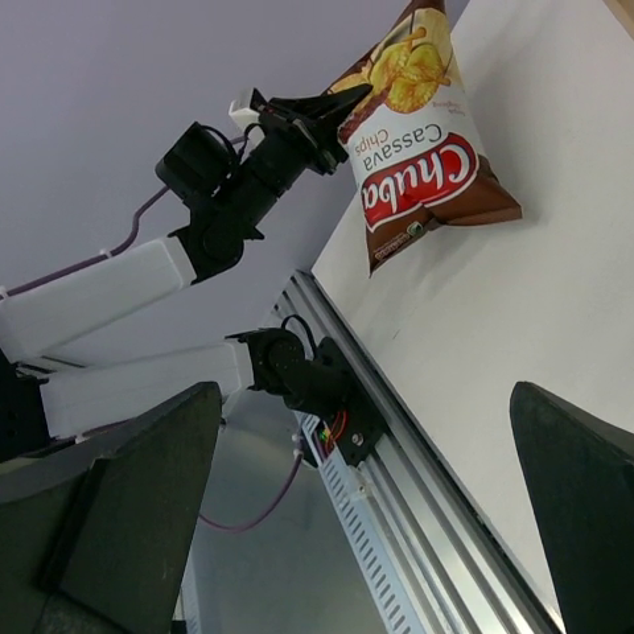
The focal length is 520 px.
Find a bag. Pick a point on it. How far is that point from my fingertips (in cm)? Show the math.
Where the fingertips would meet: at (363, 390), depth ≈ 14.9 cm
Bag: at (422, 168), depth ≈ 48.4 cm
Ahead = object depth - fingertip depth = 48.4 - 14.9 = 33.5 cm
Right of the fingertips ≈ 5.1 cm
Down from the fingertips ≈ -16.4 cm
Total distance = sqrt(ahead^2 + right^2 + down^2) = sqrt(33.5^2 + 5.1^2 + (-16.4)^2) = 37.6 cm
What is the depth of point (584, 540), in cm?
9.8
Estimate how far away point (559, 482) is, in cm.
11.0
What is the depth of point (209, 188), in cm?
52.7
